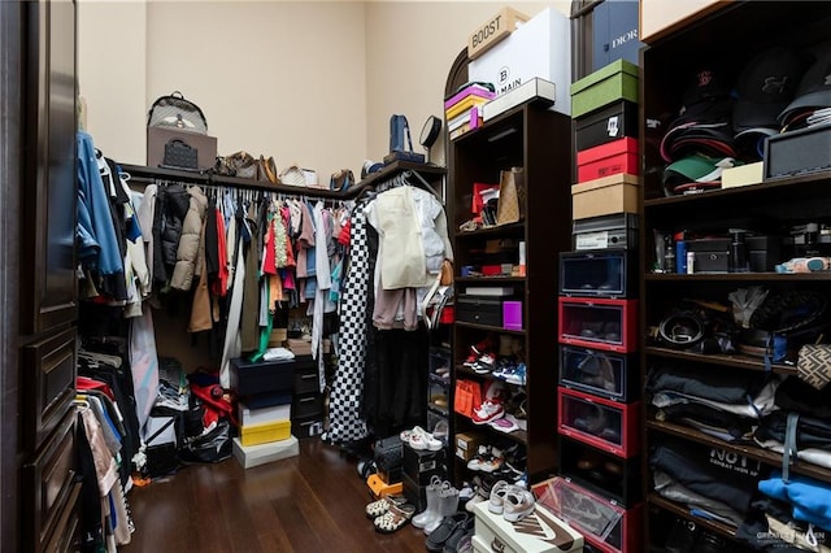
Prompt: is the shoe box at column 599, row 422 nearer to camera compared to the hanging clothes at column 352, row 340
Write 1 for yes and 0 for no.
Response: 1

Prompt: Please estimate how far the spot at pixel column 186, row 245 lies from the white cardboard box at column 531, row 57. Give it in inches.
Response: About 85.1 inches apart.

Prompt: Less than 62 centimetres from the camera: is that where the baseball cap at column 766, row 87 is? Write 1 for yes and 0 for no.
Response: 0

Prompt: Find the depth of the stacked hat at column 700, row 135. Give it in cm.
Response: It's about 157.1 centimetres away.

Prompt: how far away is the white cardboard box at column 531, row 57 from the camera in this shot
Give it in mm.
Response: 2097 millimetres or so.

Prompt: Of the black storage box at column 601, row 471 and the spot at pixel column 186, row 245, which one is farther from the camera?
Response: the spot at pixel column 186, row 245

